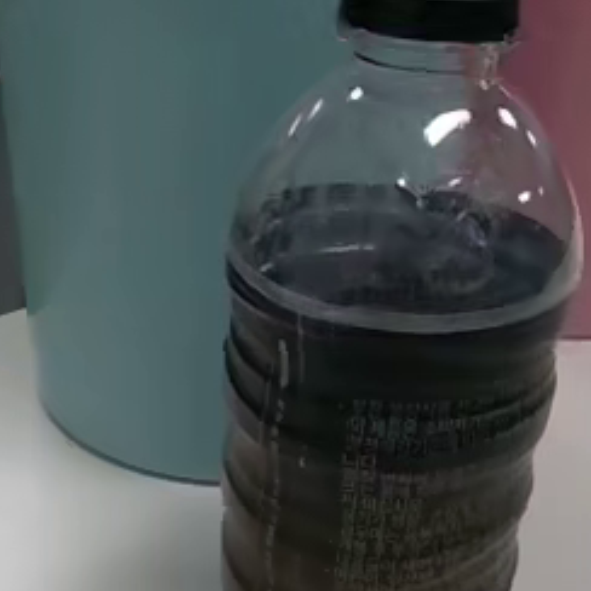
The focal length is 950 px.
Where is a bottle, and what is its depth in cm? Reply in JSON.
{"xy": [391, 374], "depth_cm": 16.5}
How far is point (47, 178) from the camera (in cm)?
27.8
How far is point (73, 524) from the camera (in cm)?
29.3
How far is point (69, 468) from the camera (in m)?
0.316
